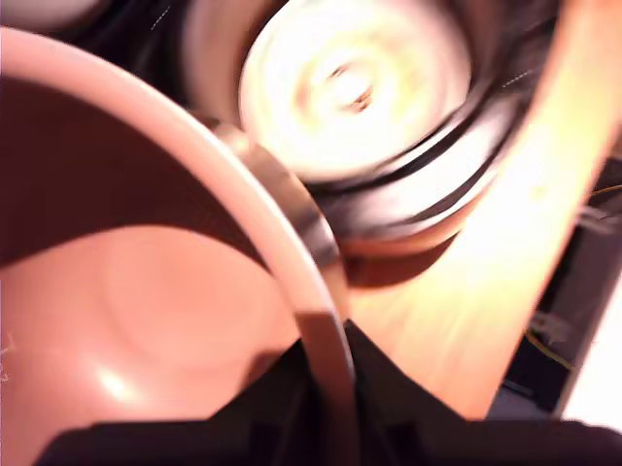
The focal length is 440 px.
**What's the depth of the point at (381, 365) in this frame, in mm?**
About 99 millimeters from the camera.

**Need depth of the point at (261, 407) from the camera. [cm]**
That's 8.4 centimeters.

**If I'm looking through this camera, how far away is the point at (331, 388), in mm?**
Close to 96 millimeters.

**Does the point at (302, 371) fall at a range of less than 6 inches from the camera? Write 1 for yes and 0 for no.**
1

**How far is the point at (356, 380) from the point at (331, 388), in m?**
I get 0.006 meters.

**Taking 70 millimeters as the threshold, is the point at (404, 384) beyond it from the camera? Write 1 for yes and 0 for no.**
1

